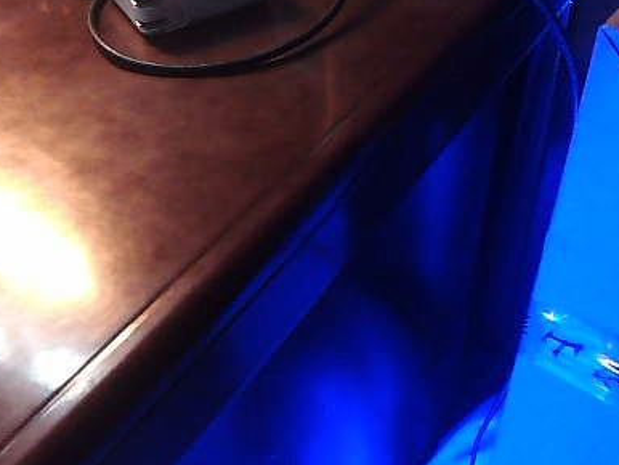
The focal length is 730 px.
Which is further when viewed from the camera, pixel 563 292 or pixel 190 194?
pixel 563 292

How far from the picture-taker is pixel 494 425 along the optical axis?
34.54 inches

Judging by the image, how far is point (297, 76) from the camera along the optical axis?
0.353m

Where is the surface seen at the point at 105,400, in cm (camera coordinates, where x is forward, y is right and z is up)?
(21.8, -6.2, -5.1)

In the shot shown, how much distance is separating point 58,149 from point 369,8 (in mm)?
188

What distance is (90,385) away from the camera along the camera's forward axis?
21.9 centimetres

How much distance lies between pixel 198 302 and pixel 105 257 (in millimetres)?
43

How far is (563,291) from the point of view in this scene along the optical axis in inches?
15.54

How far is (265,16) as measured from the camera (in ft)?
1.323

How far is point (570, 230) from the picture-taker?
0.370m

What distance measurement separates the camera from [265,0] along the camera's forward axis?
1.369 feet

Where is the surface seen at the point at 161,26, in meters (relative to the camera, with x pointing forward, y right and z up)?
(0.391, -0.080, 0.112)

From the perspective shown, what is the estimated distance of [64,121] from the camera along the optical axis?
336 mm

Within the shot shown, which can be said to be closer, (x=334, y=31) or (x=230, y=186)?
(x=230, y=186)

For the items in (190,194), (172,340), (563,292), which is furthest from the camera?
(563,292)

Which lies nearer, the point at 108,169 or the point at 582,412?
the point at 108,169

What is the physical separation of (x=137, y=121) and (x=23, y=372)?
145 mm

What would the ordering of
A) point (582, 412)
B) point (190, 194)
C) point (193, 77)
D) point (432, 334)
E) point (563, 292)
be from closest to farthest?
1. point (190, 194)
2. point (193, 77)
3. point (563, 292)
4. point (582, 412)
5. point (432, 334)

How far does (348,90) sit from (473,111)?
95 mm

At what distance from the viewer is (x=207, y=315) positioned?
0.811 feet

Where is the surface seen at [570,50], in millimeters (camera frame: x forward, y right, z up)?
(412, 140, 99)

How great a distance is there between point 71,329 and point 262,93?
155 mm

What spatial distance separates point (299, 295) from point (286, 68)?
0.125 m
